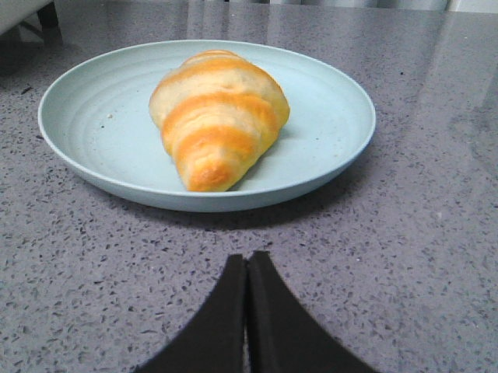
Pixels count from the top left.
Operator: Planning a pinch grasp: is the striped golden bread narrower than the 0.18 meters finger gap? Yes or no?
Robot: yes
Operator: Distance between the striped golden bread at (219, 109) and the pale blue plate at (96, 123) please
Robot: 0.093 meters
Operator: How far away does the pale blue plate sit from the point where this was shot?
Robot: 0.251 meters
